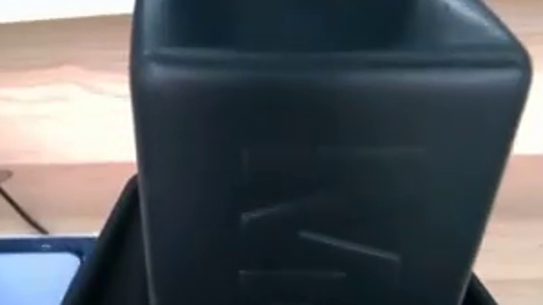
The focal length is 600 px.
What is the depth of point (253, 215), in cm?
6.0
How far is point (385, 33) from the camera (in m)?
0.06
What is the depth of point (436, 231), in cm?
6.2
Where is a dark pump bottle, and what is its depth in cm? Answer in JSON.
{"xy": [329, 69], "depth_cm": 5.3}
